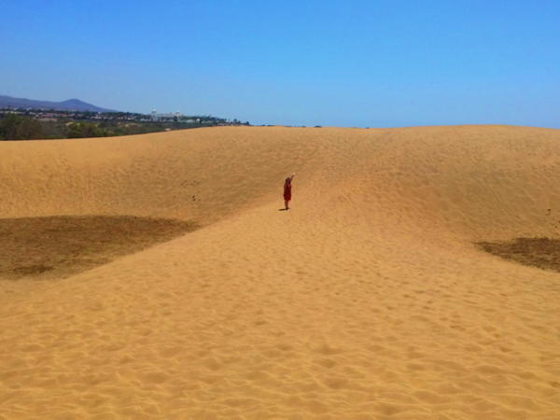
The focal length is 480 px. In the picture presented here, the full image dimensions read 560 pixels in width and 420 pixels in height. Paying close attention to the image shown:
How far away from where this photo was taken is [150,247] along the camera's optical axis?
1445 cm

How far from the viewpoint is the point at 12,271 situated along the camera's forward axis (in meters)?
12.1

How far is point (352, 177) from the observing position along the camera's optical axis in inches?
767

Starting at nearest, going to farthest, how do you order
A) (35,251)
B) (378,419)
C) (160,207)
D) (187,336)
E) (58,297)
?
(378,419)
(187,336)
(58,297)
(35,251)
(160,207)

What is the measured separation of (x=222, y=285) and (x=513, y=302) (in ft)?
15.8

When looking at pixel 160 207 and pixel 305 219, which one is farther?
pixel 160 207

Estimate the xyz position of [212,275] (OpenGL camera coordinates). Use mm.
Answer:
(-1286, -1251, -9078)

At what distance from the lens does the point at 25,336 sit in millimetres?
6688

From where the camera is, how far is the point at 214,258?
34.0 ft

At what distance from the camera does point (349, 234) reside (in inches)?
513

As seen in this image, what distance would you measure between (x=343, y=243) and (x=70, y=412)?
836cm

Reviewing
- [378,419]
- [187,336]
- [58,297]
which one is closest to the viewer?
[378,419]

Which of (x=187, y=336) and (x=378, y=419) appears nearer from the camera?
(x=378, y=419)

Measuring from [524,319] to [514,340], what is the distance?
3.23ft

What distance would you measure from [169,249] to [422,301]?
254 inches

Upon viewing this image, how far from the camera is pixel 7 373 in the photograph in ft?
18.0

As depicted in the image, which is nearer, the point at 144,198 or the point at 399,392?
the point at 399,392

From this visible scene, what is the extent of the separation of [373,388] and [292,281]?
422cm

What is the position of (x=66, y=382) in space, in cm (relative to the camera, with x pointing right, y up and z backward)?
(-232, -187, -519)

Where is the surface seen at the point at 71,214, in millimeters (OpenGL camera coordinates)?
(-9090, -183, -20812)

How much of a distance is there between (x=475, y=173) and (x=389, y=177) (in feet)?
11.9

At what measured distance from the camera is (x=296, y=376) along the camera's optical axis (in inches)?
195

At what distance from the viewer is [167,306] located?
757cm
